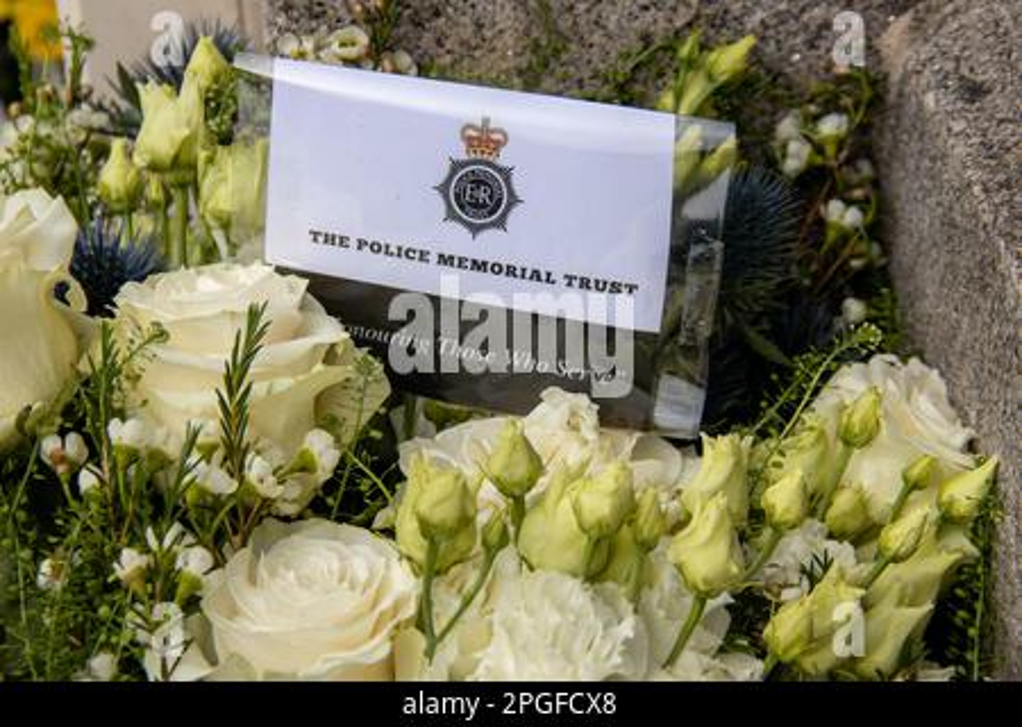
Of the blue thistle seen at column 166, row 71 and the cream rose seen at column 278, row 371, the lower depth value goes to the cream rose.
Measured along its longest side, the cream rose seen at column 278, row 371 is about 6.3 centimeters.
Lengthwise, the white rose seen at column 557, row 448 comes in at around 6.7 centimeters.
